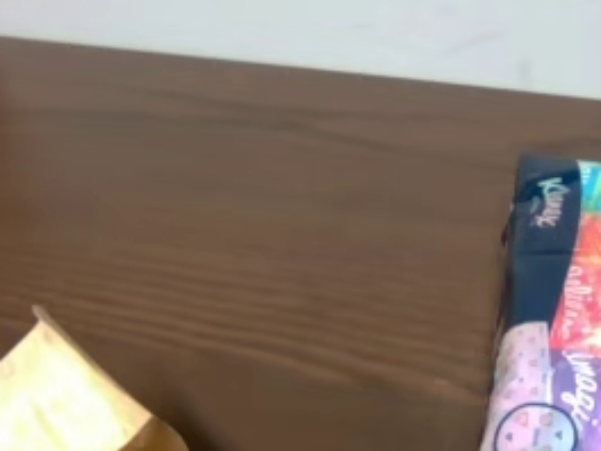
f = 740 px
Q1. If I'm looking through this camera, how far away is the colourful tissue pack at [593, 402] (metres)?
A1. approx. 0.228 metres

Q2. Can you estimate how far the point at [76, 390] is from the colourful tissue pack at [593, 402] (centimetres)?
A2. approx. 15.8 centimetres

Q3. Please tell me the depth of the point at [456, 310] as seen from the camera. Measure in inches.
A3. approx. 14.6 inches

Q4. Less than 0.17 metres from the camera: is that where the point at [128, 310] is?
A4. nope

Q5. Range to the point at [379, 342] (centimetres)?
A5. approx. 35.7 centimetres

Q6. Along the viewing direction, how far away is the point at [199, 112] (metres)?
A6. approx. 0.593 metres

